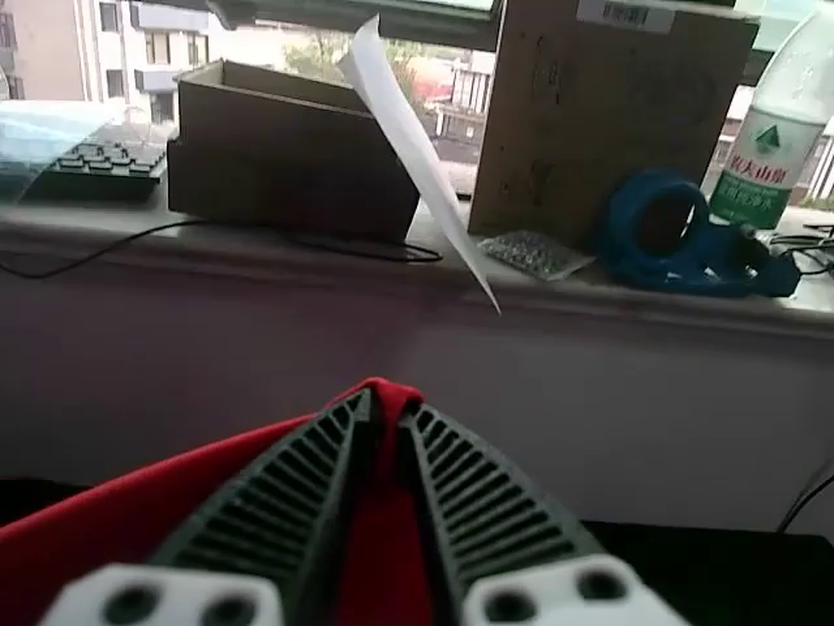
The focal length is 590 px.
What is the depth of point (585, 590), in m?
0.075
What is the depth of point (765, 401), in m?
0.522
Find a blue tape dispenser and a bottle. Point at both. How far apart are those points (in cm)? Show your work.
Blue tape dispenser: pixel (658, 241), depth ≈ 49.4 cm
Bottle: pixel (791, 110), depth ≈ 47.9 cm
Offset across the image ≈ 14.7 cm
Depth offset = 49.4 - 47.9 = 1.5 cm
Total distance = sqrt(offset across the image^2 + depth offset^2) = sqrt(14.7^2 + 1.5^2) = 14.8 cm
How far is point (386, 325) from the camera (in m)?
0.467
